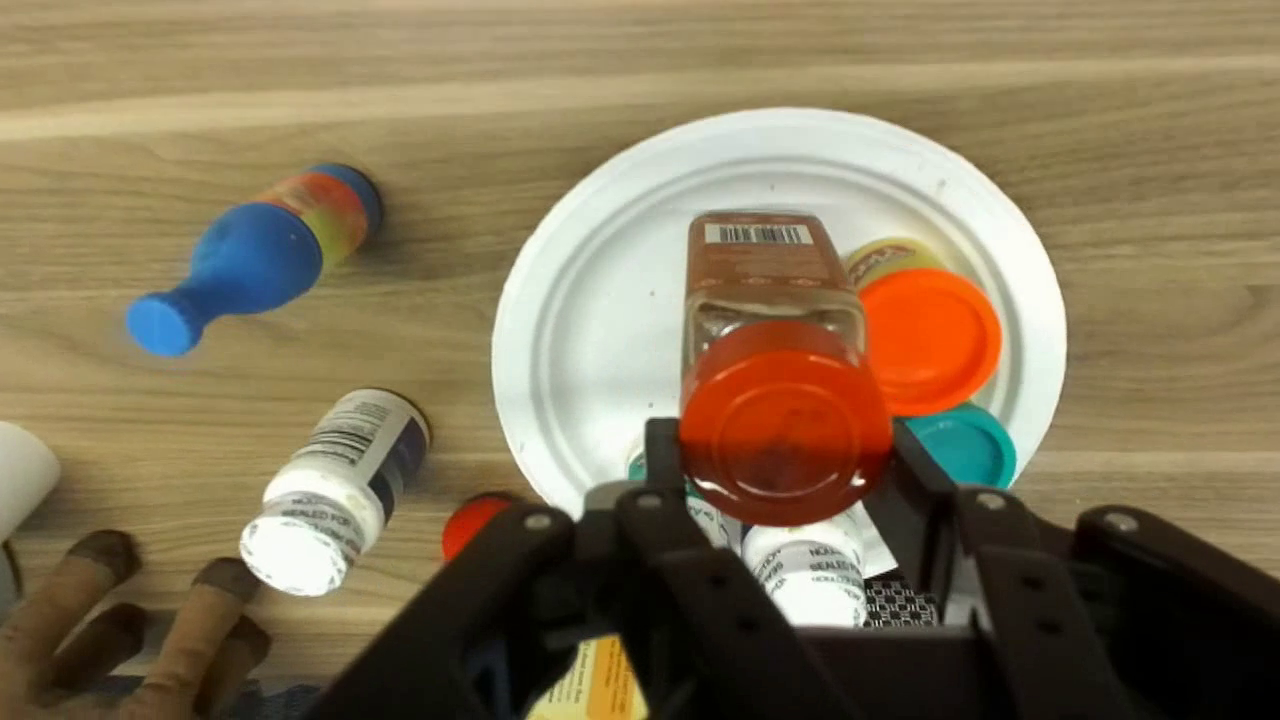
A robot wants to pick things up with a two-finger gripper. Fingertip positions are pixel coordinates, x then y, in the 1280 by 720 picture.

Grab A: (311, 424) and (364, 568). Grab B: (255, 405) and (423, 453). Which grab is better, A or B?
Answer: A

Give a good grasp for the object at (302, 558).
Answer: [[254, 456], [407, 541]]

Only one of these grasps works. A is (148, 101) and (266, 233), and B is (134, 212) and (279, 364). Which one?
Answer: B

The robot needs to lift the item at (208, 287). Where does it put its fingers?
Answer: [[177, 218], [284, 331]]

